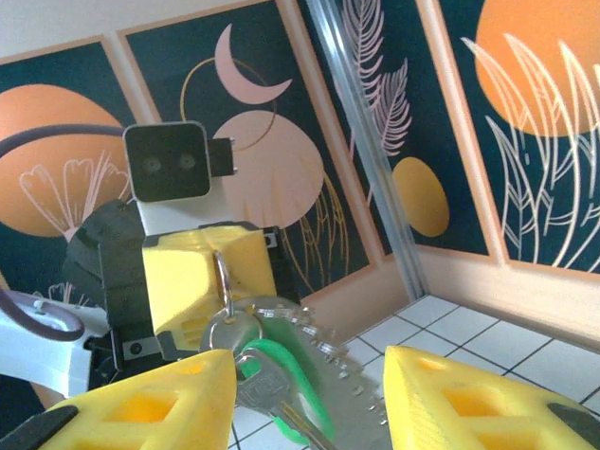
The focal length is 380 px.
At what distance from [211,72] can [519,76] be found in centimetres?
53.6

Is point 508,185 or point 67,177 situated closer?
point 508,185

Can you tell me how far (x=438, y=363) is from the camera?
0.078 metres

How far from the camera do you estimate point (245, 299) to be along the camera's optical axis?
13.4 cm

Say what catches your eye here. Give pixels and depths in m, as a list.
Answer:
- keys (303,401): 0.122 m

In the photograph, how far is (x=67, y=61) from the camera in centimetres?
65.1

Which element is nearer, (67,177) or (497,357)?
(497,357)

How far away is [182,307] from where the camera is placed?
133mm

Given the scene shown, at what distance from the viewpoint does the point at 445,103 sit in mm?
624

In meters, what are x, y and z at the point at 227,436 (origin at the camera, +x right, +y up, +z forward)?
(-0.017, -0.050, 0.087)

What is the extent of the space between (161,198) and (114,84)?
0.593 m

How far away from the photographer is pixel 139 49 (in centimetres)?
69.0

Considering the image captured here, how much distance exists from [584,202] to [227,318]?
53.3cm

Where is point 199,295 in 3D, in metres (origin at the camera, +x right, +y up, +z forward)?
(-0.035, -0.024, 0.130)

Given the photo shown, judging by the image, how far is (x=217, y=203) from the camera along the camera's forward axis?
0.739 feet

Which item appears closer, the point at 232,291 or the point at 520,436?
the point at 520,436

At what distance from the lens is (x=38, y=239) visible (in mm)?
652

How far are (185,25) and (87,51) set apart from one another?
0.597 feet
